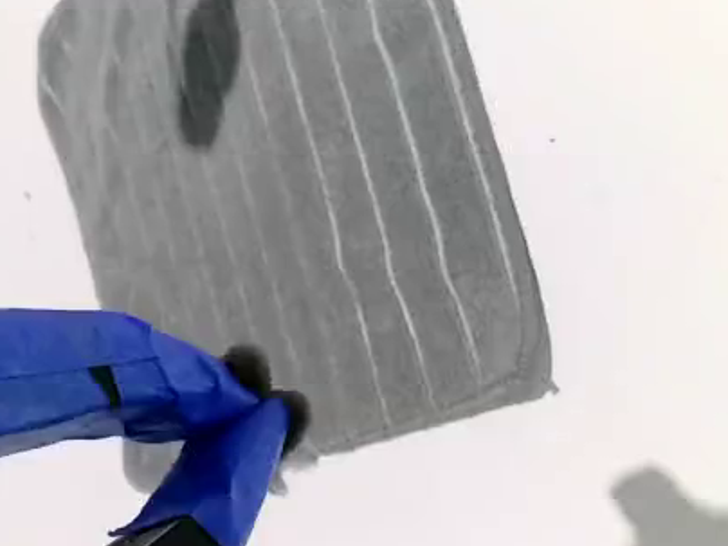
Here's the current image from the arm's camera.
1. What's the range from the camera to point 541,40 in cm? Number only.
26.9
2. What distance is the towel @ 289,164 from the camera at in cm? Number only.
36.4
3. is point 265,18 nearer to camera compared to point 379,4
Nope.
